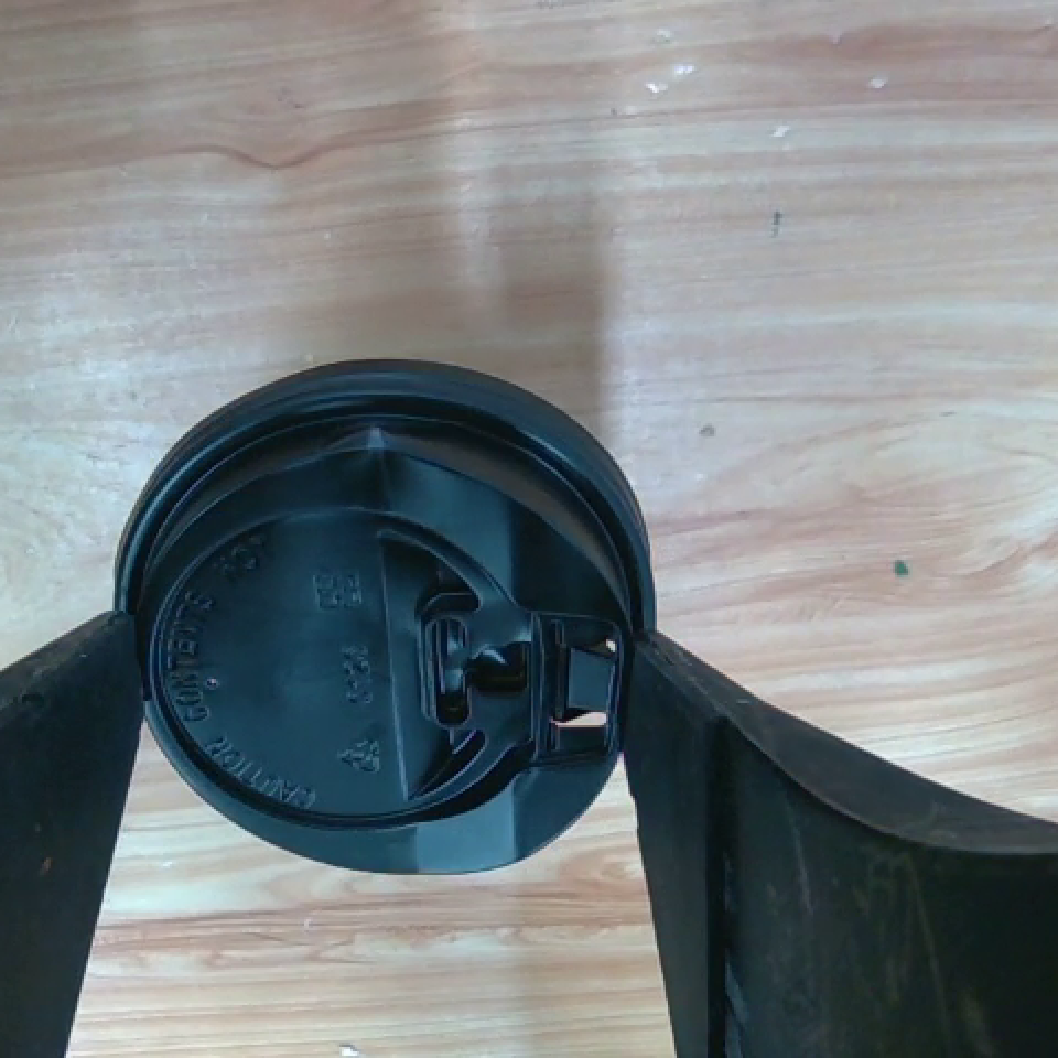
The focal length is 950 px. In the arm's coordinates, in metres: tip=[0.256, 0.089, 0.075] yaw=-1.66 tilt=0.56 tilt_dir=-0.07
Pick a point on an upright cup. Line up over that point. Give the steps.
Upright cup: at (351, 530)
Going straight down, the gripper lands at: (380, 637)
Error right in the image ≈ -0.003 m
Error up in the image ≈ 0.022 m
Image right, in the arm's axes = (cos(yaw), sin(yaw)) = (cos(-1.66), sin(-1.66)) = (-0.089, -0.996)
Image up, in the arm's axes = (-sin(yaw), cos(yaw)) = (0.996, -0.089)
Move = error right · image right + error up · image up = -0.003 · (-0.089, -0.996) + 0.022 · (0.996, -0.089) = (0.022, 0.001) m
Goal = tip + move = (0.256, 0.089) + (0.022, 0.001) = (0.278, 0.090) m
Distance to move = √(0.022² + 0.001²) = 0.022 m
Lined up to begin with (within 0.02 m)? 0.022 ≥ 0.02, so no
